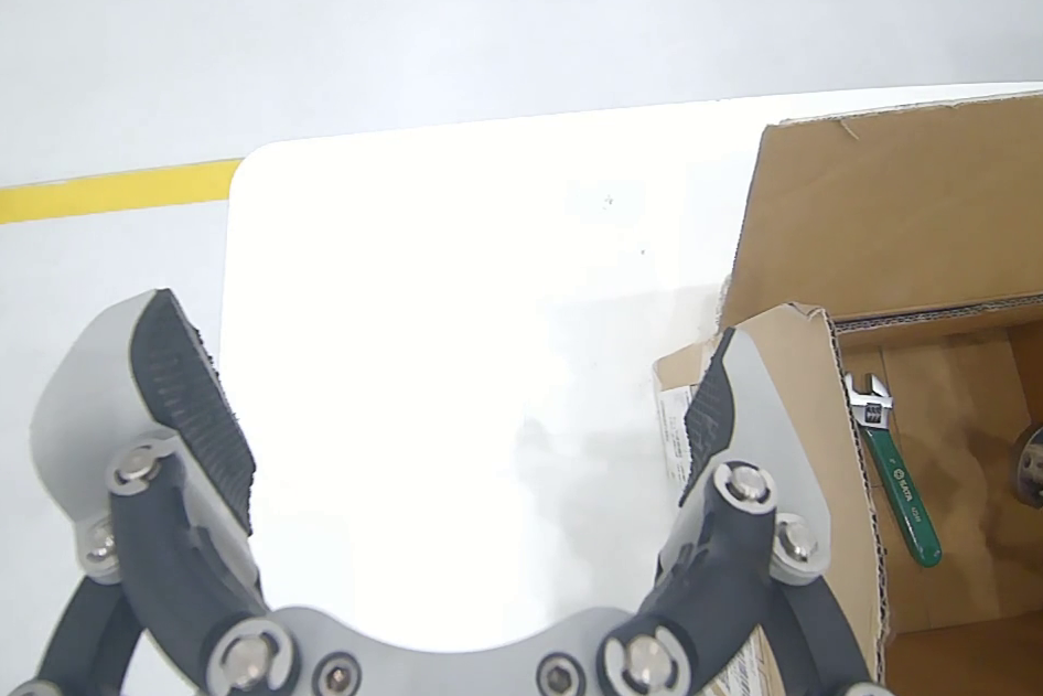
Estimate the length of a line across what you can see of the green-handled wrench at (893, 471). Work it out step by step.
Real size ≈ 13.5 cm
Edges: (868, 393), (925, 565)
Apparent size = √((925 − 868)² + (565 − 393)²) = 181 px
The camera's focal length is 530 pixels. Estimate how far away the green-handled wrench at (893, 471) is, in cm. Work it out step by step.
Distance = focal length × real size / apparent size = 530 × 13.5 / 181 = 39.5 cm
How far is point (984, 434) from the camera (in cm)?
39.2
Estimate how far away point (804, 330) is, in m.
0.184
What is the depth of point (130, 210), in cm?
127.7
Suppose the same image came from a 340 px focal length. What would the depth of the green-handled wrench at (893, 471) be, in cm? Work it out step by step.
Distance = focal length × real size / apparent size = 340 × 13.5 / 181 = 25.4 cm
